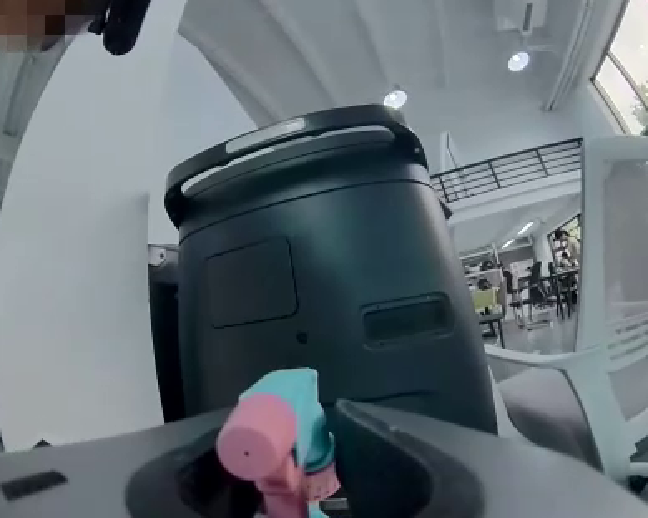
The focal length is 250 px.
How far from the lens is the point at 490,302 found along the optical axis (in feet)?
9.865

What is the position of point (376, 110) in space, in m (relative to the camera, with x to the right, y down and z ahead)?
(0.079, -0.222, 0.347)

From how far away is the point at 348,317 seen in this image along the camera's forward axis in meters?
0.333

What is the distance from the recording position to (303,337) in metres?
0.334

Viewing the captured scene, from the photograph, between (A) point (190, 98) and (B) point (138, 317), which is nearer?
(B) point (138, 317)

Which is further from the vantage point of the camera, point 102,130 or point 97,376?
point 102,130

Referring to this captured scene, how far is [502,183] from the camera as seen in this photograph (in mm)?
4890

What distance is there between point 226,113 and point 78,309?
2757mm

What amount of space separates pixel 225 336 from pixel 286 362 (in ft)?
0.358

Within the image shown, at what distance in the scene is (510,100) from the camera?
4.130 meters

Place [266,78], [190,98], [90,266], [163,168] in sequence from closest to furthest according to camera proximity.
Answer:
[90,266]
[163,168]
[190,98]
[266,78]

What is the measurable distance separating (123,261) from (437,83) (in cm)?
582.4

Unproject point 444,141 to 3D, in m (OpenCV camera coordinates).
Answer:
(2.715, -2.660, 5.200)

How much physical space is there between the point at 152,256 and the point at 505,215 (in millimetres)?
6218

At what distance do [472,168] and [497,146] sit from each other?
30.25 inches

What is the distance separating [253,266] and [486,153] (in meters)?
6.543

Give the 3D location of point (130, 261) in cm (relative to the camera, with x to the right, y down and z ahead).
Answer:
(-31.4, -0.2, 34.3)

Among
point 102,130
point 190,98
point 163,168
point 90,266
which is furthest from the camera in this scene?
point 190,98

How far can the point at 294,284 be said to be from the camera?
355 millimetres

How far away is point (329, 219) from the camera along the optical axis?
0.373 m

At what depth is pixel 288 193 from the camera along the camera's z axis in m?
0.394

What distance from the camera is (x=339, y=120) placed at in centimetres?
34.2
